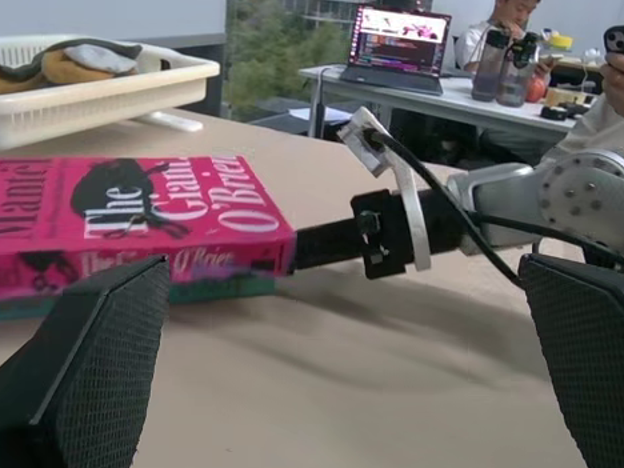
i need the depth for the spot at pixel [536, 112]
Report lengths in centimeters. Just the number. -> 143.9
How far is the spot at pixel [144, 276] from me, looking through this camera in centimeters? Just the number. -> 8.9
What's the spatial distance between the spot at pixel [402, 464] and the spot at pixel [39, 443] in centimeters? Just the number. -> 23.1
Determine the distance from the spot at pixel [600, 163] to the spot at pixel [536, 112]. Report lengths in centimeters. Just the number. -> 123.4
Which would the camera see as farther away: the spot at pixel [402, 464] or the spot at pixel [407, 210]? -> spot at pixel [407, 210]
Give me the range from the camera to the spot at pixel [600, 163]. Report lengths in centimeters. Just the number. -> 32.1
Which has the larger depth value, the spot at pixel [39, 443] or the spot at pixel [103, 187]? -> spot at pixel [103, 187]
